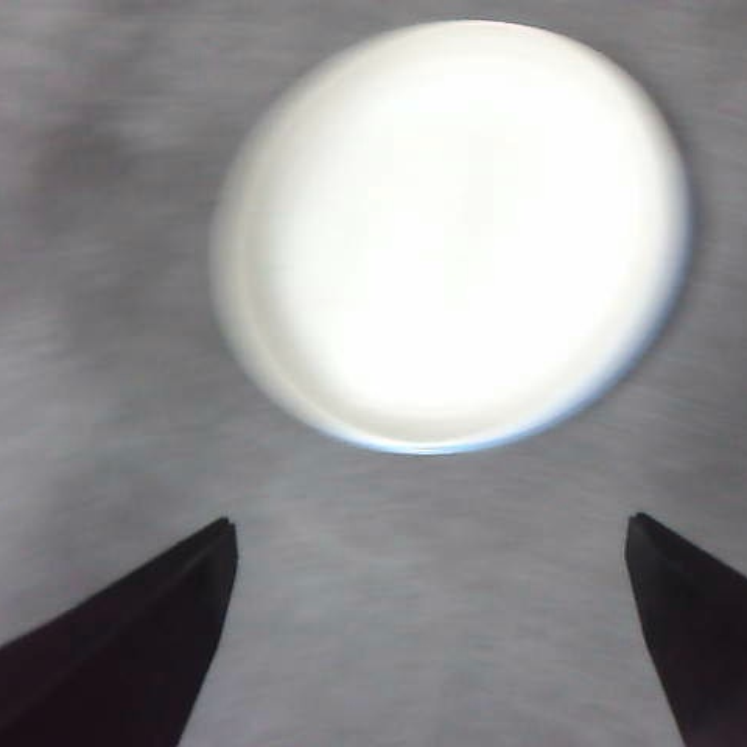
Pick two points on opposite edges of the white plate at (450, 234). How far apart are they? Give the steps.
True span ~ 24.4 cm
Edge pixels: (212, 237), (690, 237)
Span in pixels = 690 - 212 = 478 px
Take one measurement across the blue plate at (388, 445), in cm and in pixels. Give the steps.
True span ~ 24.4 cm
Edge pixels: (212, 238), (691, 238)
Span in pixels = 691 - 212 = 479 px
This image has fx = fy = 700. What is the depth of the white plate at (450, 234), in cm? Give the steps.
Distance = focal length * true span / span in pixels = 700 * 24.4 / 478 = 35.7 cm
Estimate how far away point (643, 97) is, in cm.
34.4
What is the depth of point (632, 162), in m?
0.315
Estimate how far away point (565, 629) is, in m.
0.287
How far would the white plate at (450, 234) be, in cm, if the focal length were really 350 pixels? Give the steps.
Distance = focal length * true span / span in pixels = 350 * 24.4 / 478 = 17.9 cm
